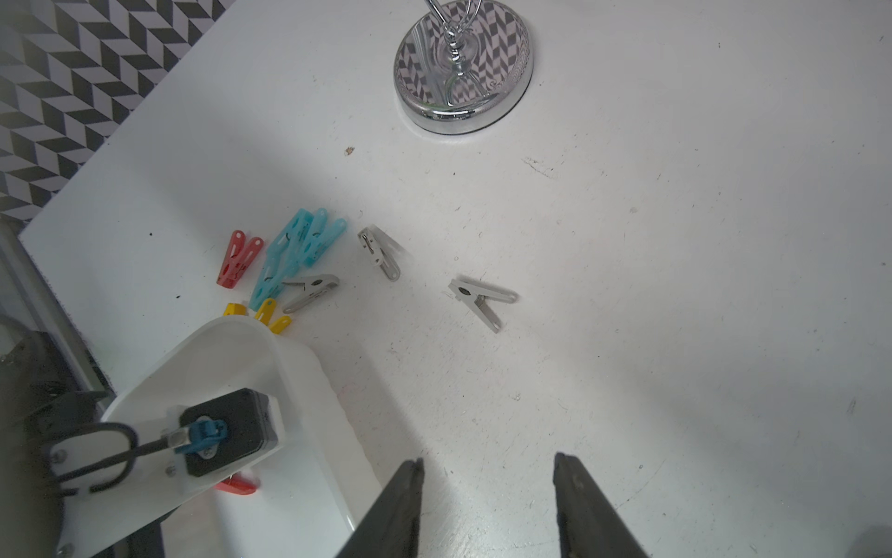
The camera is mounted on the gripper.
What distance is the grey clothespin near (472,293) from the robot's fingertips in cm? Answer in JSON.

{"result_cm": 17.3}

What distance is the red clothespin near (239,256) from the robot's fingertips in cm? Answer in JSON.

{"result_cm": 32.0}

